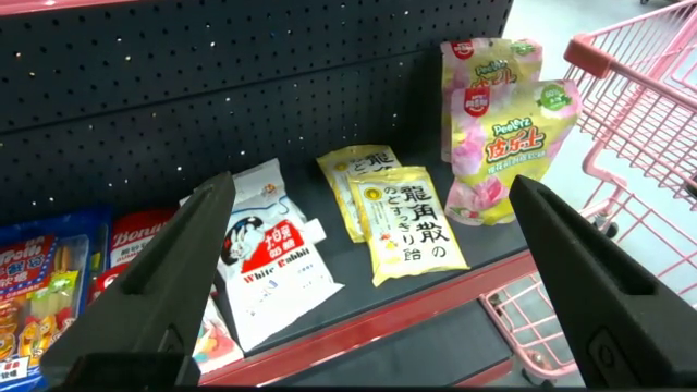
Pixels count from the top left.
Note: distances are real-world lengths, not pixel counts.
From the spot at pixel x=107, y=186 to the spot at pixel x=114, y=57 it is 8 inches.
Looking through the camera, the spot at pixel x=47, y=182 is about 19 inches away.
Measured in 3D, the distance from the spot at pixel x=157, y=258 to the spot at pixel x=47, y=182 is 21 inches.
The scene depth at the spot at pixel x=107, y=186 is 20 inches.
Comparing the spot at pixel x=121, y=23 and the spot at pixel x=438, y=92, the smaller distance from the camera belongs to the spot at pixel x=121, y=23.
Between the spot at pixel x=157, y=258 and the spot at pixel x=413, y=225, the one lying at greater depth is the spot at pixel x=413, y=225.
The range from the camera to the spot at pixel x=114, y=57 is 16 inches.
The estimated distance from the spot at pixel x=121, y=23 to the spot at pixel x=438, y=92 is 18 inches.
